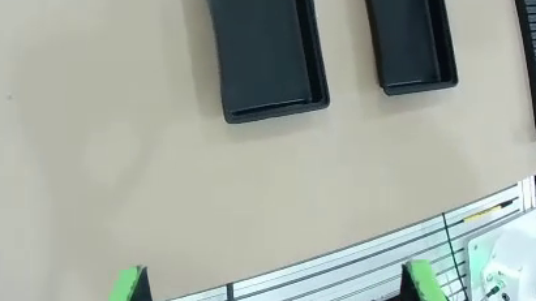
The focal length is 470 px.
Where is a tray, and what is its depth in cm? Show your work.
Position in the image: (262, 9)
Opposite edges: (216, 46), (315, 29)
Size in the image = sqrt((315 - 216)^2 + (46 - 29)^2) = 100 px
Real size: about 12.8 cm
Depth = focal length * real size / size in the image = 470 * 12.8 / 100 = 60.2 cm
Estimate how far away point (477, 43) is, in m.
0.72
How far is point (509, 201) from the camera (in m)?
0.93
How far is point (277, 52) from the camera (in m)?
0.59
